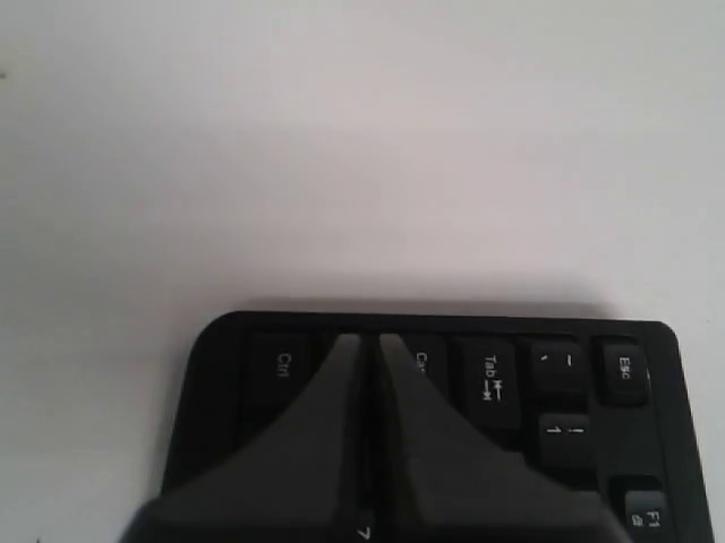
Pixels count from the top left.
Distance from the claw tips to the keyboard at 491,379 is estimated at 47 millimetres.
